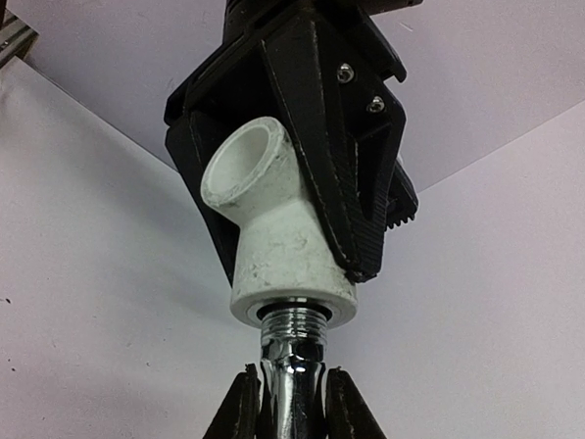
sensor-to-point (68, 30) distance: 361 mm
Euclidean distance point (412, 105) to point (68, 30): 574 mm
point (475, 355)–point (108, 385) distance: 565 mm
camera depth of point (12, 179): 292 mm
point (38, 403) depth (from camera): 219 mm
